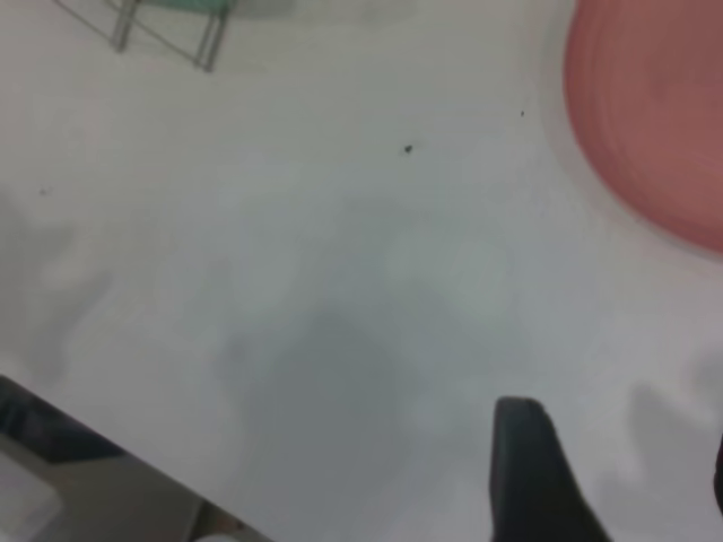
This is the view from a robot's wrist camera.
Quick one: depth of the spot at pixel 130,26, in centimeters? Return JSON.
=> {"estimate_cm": 51.7}
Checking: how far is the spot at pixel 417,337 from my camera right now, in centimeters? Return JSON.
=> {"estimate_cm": 38.6}
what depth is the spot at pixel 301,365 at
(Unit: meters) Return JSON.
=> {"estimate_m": 0.413}
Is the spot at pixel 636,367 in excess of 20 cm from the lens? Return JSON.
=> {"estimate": true}
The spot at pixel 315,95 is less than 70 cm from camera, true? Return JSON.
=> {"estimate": true}
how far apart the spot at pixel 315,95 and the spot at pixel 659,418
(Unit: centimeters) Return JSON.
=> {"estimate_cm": 27.5}
